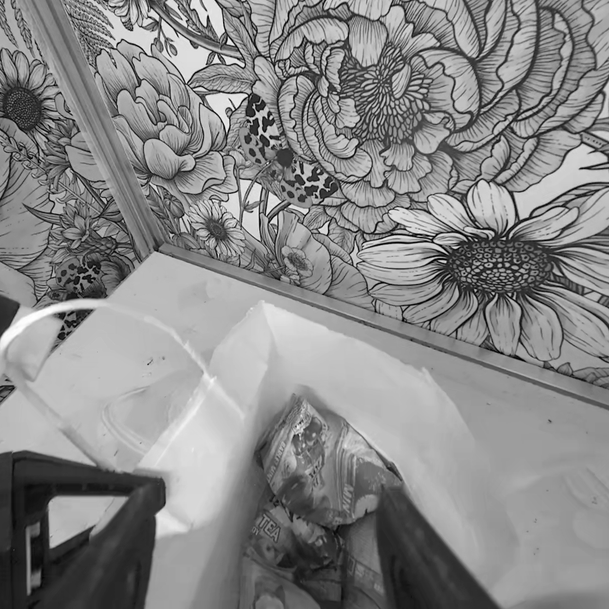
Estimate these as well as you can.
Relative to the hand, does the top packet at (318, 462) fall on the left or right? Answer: Right
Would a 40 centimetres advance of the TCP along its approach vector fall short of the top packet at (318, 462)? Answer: No
